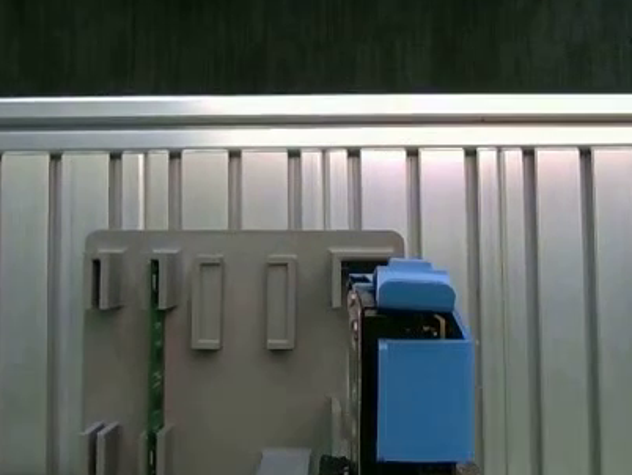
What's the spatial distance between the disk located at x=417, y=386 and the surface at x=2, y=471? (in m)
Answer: About 0.390 m.
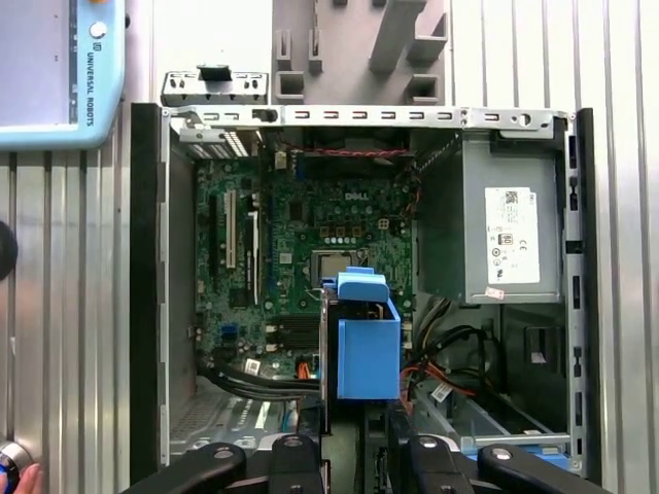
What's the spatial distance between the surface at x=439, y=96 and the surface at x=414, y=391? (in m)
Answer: About 0.341 m.
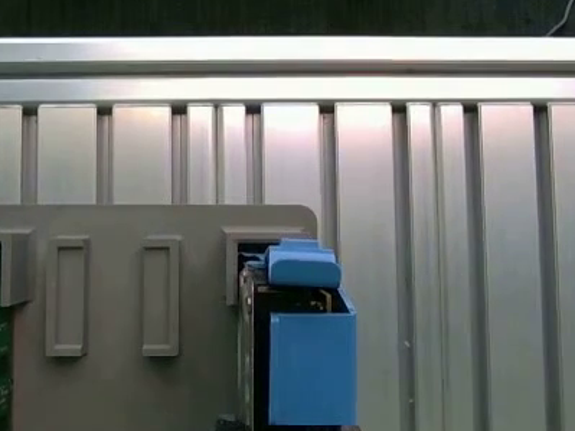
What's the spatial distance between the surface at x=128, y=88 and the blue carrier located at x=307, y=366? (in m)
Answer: About 0.215 m.
